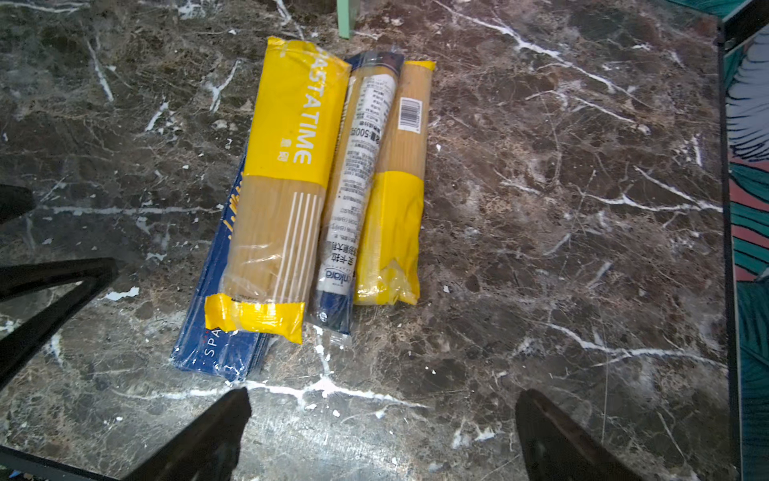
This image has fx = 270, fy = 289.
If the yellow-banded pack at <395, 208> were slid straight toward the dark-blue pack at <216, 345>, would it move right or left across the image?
left
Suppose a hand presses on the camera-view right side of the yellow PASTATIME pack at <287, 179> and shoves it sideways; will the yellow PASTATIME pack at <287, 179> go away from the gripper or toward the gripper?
away from the gripper
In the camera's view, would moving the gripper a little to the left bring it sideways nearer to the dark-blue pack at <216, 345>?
yes
